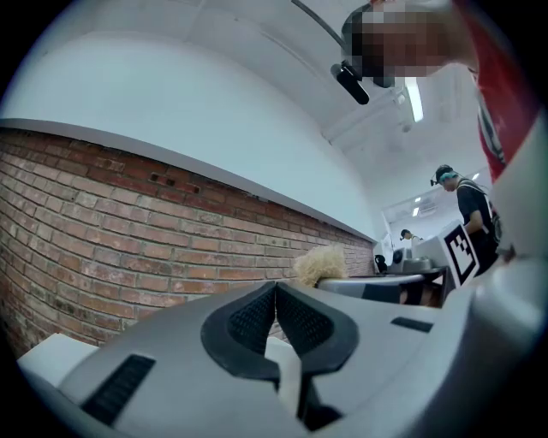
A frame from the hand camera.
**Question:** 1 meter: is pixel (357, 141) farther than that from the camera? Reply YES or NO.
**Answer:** YES

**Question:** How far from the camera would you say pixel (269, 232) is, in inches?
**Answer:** Around 29.4 inches

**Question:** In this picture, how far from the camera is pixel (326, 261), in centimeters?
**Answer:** Around 12.0 centimeters

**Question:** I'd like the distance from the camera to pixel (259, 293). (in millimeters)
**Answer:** Around 92 millimeters

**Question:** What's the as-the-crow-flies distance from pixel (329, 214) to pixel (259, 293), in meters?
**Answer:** Around 1.029 meters

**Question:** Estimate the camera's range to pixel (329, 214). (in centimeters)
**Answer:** Around 100.6 centimeters

